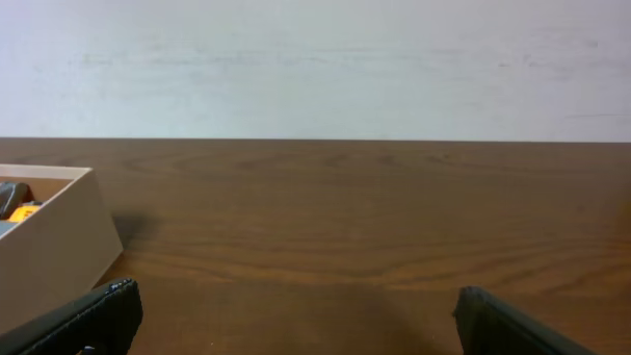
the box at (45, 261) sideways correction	19.7 centimetres left.
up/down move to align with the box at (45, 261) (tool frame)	9.2 centimetres down.
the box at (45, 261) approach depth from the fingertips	14.0 centimetres.
